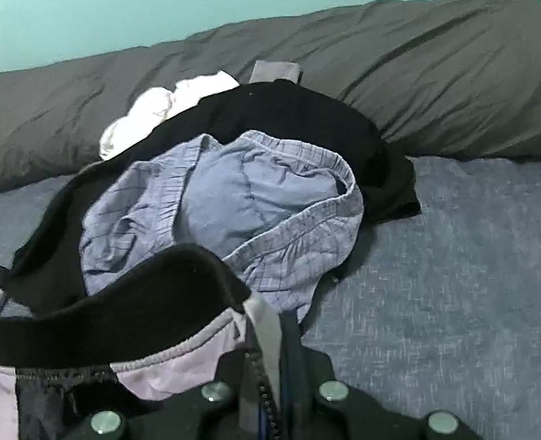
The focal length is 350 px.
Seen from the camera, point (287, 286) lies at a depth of 364 mm.
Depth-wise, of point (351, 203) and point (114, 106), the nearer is point (351, 203).
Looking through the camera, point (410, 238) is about 458 mm away.
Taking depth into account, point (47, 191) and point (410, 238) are 691 mm apart.
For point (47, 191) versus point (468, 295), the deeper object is point (47, 191).
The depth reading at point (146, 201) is 343 mm.
